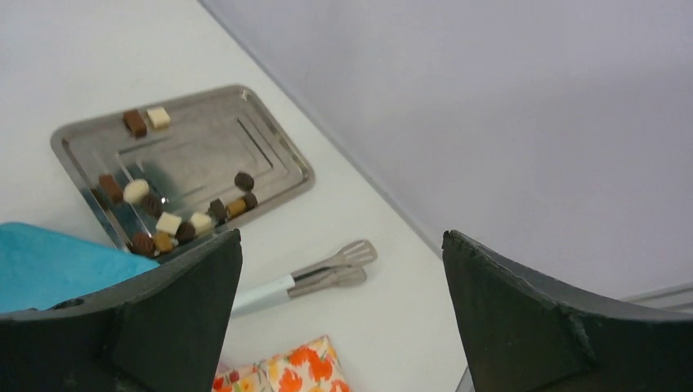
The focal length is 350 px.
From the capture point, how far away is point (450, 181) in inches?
26.18

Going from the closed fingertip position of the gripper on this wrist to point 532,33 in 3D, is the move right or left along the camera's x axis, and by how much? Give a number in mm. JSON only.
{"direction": "right", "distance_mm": 256}

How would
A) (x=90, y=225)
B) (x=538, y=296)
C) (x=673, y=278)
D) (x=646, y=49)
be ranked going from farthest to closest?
1. (x=673, y=278)
2. (x=90, y=225)
3. (x=646, y=49)
4. (x=538, y=296)

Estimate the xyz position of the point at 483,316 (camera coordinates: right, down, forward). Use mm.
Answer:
(42, 36, 106)

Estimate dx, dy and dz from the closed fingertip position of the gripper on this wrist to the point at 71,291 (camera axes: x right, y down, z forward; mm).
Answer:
(-297, 87, 233)

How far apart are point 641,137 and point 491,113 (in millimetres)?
193

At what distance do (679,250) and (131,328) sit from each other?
0.68 m

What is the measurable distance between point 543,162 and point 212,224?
0.53 metres

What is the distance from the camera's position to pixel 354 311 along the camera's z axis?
1.941 feet

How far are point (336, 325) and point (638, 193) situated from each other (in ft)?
1.59

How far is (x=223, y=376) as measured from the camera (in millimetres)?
448

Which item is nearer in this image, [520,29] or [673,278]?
[520,29]

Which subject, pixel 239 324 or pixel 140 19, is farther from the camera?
pixel 140 19

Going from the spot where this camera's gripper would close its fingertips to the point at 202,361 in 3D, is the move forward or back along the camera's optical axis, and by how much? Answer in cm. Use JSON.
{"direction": "back", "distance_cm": 4.2}

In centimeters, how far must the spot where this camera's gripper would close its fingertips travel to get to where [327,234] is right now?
49.6

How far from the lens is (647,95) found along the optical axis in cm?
43.6

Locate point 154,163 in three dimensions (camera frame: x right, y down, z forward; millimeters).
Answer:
(-302, -53, 559)

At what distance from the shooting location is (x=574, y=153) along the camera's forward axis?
0.52 metres

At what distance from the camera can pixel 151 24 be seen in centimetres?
69.3

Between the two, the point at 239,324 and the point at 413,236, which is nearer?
the point at 239,324

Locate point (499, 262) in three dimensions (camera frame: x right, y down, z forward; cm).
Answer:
(4.6, 1.9, 10.4)

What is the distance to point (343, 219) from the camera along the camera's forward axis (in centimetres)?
67.5

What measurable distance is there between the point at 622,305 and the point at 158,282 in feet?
0.35

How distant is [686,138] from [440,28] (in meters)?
0.35

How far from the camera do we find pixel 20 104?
0.51 metres

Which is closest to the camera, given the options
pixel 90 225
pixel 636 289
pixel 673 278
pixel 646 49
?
pixel 646 49

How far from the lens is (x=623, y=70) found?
0.44 meters
